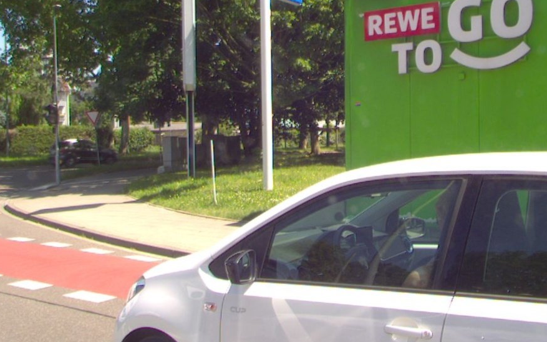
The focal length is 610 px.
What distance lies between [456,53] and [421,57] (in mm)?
563

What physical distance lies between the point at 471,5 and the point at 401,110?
1870 mm

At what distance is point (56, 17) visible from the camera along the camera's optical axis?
50877 millimetres

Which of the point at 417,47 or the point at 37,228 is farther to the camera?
the point at 37,228

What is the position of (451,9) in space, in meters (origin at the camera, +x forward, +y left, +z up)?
(8.94, -2.69, 2.34)

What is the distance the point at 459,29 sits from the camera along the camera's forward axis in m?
8.88

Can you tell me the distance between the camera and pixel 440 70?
9.16 meters

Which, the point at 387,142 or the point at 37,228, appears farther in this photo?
the point at 37,228

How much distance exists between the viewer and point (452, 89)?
9127 mm

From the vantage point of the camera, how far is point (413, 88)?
9479 millimetres

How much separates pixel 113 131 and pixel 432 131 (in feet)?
200

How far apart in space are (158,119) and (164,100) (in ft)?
15.4

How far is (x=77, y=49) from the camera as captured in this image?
4372cm

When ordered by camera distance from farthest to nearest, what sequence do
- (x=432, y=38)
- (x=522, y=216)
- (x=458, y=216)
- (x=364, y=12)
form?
(x=364, y=12) > (x=432, y=38) > (x=458, y=216) > (x=522, y=216)

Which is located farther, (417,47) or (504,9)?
(417,47)

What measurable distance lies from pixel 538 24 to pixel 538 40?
226 millimetres

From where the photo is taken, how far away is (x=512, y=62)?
8.47 meters

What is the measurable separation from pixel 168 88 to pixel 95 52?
26.6 m

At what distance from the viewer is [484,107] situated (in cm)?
885

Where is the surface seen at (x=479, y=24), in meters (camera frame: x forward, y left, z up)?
(8.70, -3.03, 2.07)

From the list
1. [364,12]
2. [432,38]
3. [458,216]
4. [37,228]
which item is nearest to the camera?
[458,216]

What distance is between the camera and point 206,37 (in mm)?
22819

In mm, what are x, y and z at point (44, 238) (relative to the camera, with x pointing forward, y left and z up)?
(10495, 3774, -1059)
